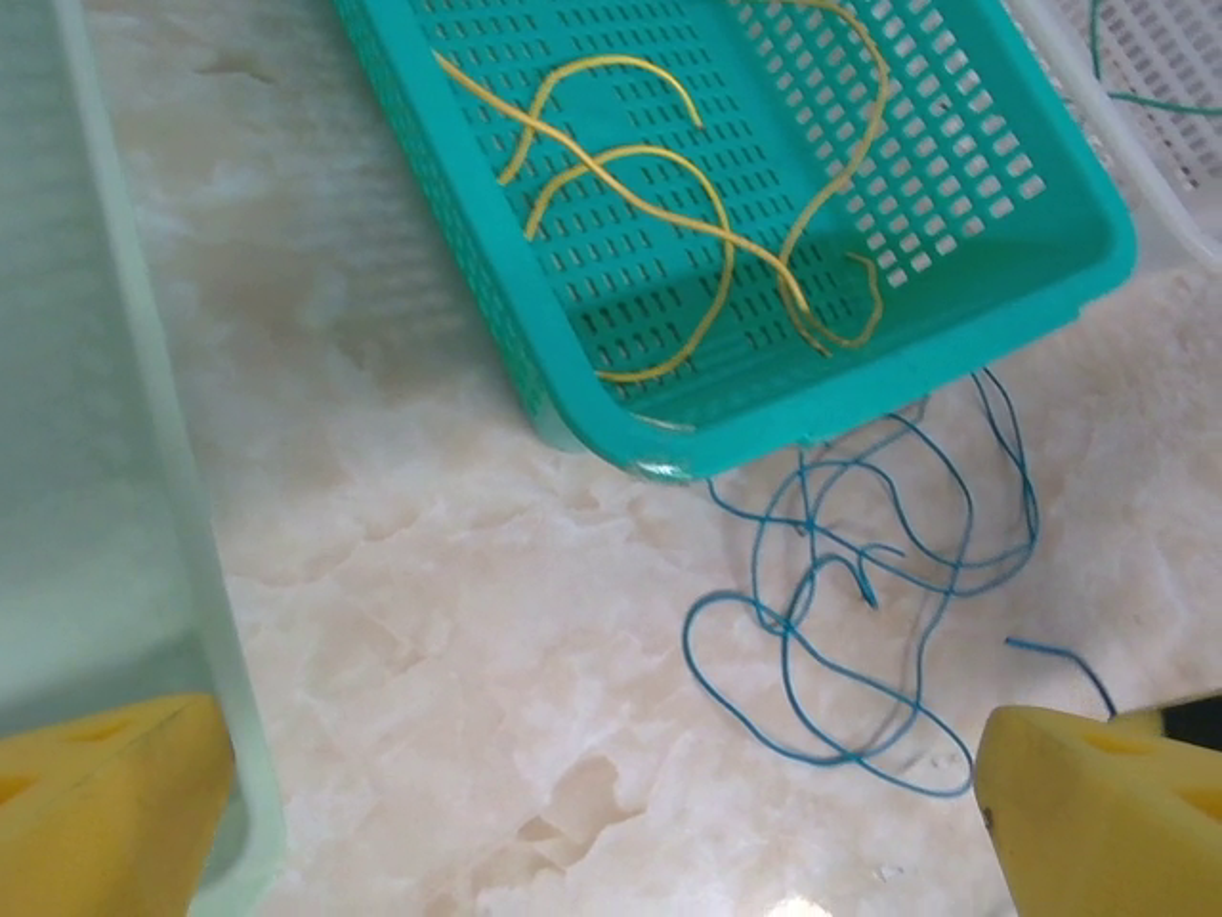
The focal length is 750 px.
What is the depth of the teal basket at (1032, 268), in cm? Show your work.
Actual size ~ 26.3 cm
Opposite edges: (447, 240), (1135, 240)
Size in the image = 1135 - 447 = 688 px
Depth = focal length * actual size / size in the image = 750 * 26.3 / 688 = 28.7 cm
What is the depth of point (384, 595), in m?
0.254
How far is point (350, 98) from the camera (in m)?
0.308
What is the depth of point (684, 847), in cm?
26.3
